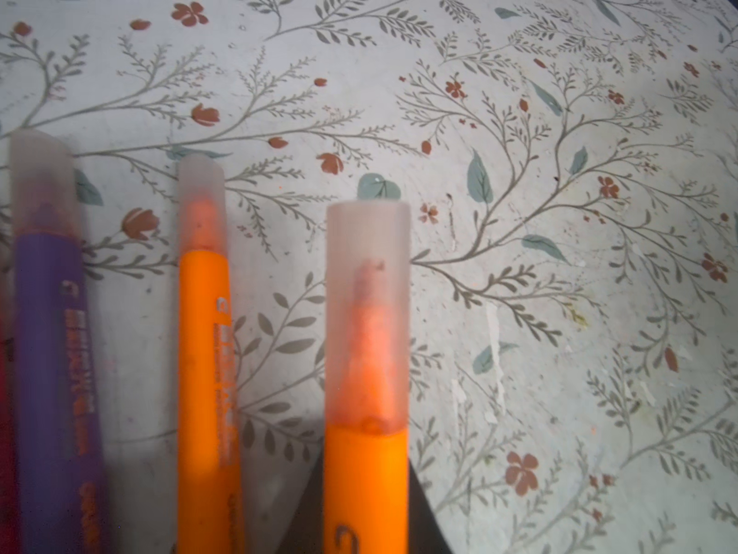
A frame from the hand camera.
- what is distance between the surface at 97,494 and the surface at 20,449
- 0.8 inches
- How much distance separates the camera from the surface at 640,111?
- 9.1 inches
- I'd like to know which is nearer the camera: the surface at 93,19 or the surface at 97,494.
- the surface at 97,494
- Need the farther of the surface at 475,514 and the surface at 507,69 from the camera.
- the surface at 507,69
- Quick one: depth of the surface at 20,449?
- 2.8 inches
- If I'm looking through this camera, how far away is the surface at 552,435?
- 4.8 inches
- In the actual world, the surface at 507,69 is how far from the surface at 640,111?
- 4.4 inches
